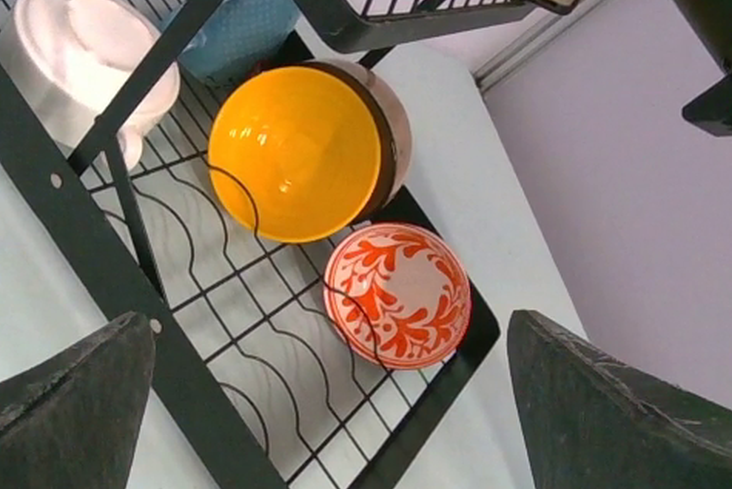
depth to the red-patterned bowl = 530 mm.
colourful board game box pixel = Not in this picture.
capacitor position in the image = Not in the image.
